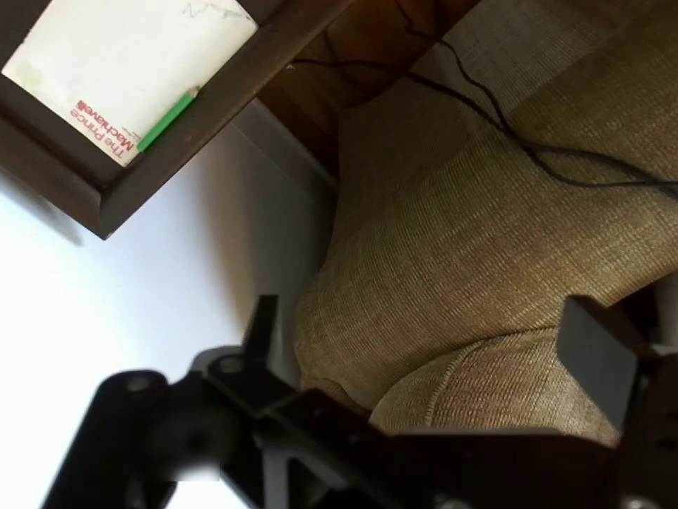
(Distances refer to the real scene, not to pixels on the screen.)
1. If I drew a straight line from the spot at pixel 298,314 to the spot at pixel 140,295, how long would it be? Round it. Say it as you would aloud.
Eighteen centimetres.
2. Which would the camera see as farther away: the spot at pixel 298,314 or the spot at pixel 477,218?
The spot at pixel 298,314.
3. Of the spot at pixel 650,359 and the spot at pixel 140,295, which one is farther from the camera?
The spot at pixel 140,295.
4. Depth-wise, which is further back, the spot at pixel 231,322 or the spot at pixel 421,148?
The spot at pixel 421,148.
